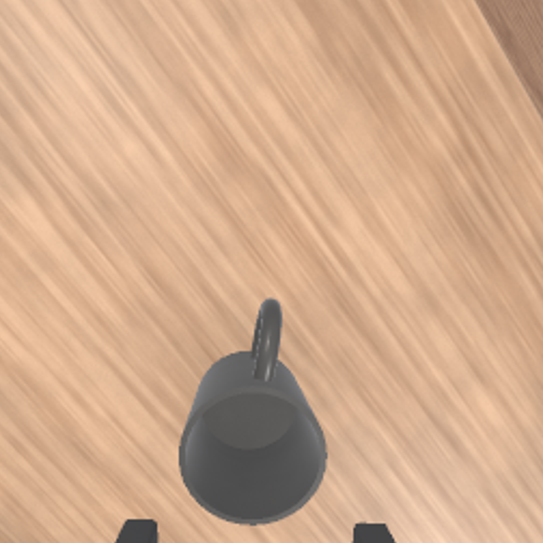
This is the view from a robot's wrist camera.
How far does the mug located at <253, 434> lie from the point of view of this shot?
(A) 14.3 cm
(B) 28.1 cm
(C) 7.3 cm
B
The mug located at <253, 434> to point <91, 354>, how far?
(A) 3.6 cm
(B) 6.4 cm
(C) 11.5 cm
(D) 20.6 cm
C
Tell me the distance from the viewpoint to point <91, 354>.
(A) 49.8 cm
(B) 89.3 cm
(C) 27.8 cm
C
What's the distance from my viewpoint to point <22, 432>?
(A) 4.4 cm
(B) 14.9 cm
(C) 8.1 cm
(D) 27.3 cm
D
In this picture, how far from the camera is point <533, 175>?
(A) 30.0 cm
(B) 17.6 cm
A
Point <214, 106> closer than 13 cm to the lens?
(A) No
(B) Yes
A
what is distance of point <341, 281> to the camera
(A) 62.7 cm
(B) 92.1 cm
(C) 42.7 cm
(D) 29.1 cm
D
